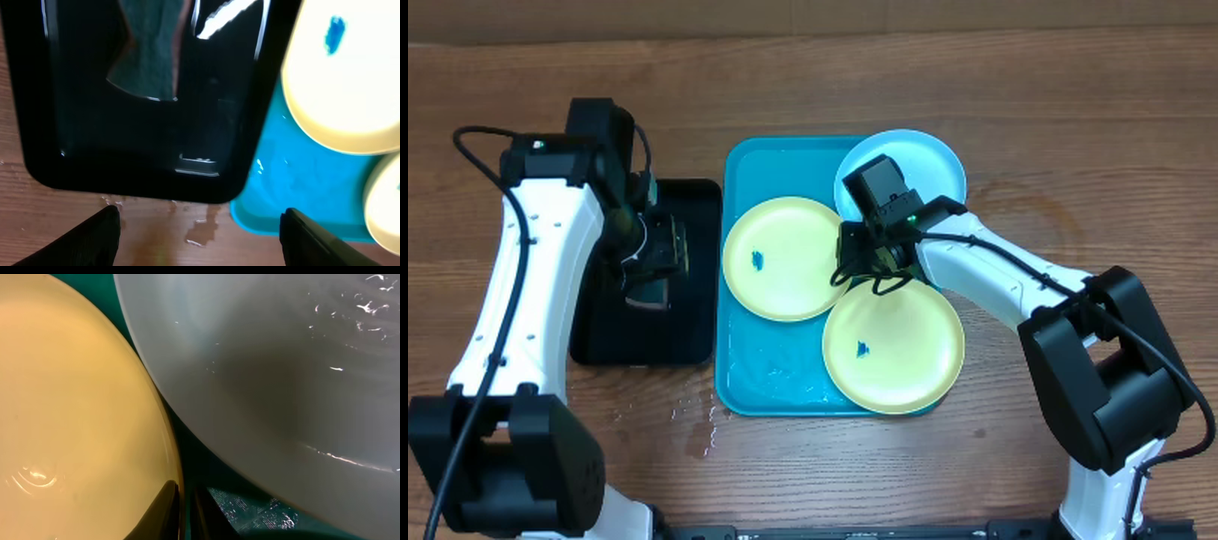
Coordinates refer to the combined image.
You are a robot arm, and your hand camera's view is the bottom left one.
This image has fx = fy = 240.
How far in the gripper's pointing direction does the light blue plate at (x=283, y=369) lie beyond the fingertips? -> I'd say 1.0 cm.
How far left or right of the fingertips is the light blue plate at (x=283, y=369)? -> Approximately 3.5 cm right.
